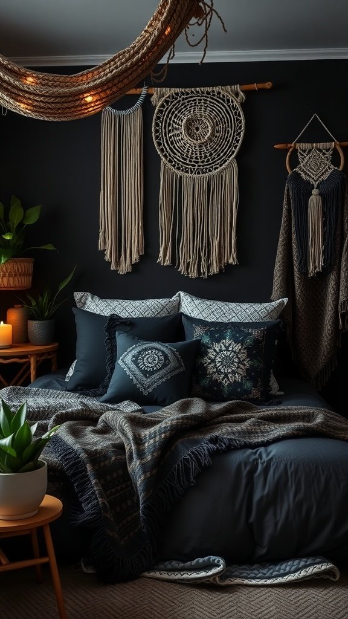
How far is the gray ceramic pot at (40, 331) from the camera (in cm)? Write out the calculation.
Edge pixels: (27, 332), (54, 332)
Actual span ≈ 17.2 cm
Span in pixels = 54 - 27 = 27 px
Focal length ≈ 630 px
Distance from the camera = focal length × actual span / span in pixels = 630 × 17.2 / 27 = 401.3 cm
